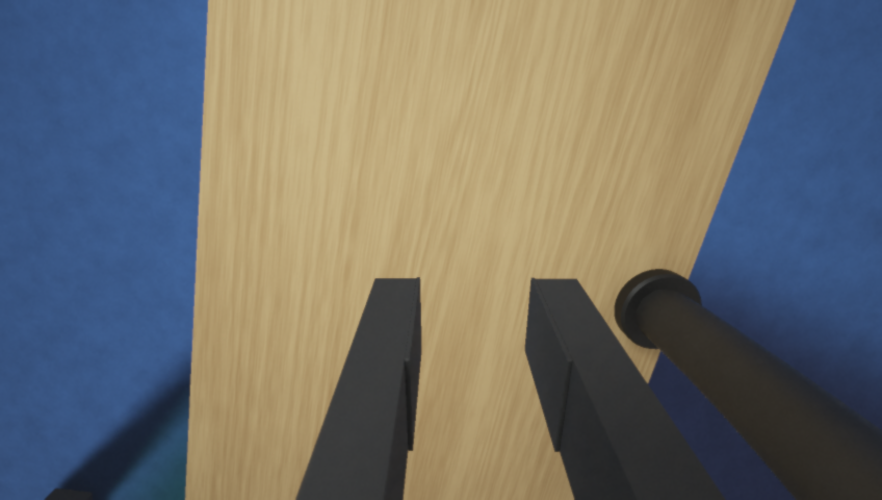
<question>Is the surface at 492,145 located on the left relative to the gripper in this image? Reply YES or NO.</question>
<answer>NO</answer>
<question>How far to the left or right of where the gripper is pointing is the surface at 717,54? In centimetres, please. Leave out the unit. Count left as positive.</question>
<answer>-25.5</answer>
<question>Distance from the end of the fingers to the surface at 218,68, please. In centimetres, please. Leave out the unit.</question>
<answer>39.5</answer>
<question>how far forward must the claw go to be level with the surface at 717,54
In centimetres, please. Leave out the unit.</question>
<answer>34.2</answer>
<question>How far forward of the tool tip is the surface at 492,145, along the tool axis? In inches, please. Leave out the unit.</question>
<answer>12.7</answer>
